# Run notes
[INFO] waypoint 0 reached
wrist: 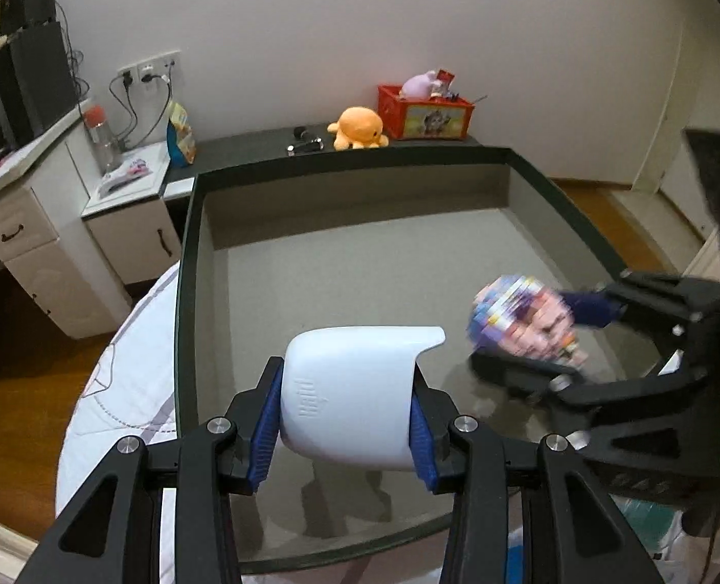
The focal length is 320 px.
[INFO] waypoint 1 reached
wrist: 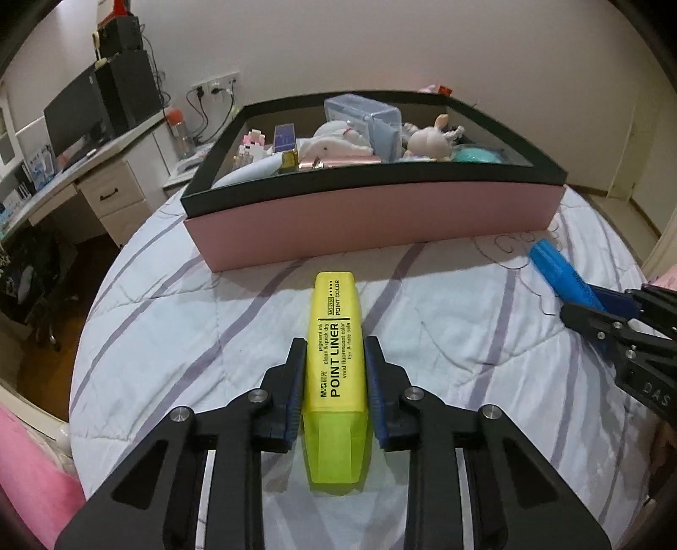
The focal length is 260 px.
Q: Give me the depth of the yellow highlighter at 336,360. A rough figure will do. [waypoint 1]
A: 11 centimetres
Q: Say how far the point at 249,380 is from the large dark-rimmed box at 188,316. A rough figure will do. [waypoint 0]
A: 5 centimetres
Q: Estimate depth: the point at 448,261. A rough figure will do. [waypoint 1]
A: 15 centimetres
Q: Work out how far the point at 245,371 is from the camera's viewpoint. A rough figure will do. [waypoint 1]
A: 12 centimetres
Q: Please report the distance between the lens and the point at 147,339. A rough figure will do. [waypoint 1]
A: 13 centimetres
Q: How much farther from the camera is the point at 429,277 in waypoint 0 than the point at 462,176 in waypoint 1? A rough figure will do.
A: 9 centimetres
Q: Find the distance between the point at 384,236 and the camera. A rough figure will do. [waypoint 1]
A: 16 centimetres
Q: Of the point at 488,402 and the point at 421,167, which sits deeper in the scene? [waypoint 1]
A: the point at 421,167
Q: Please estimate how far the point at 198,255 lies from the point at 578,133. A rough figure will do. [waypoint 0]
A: 222 centimetres
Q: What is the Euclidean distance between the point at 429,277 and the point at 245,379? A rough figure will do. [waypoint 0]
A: 14 centimetres
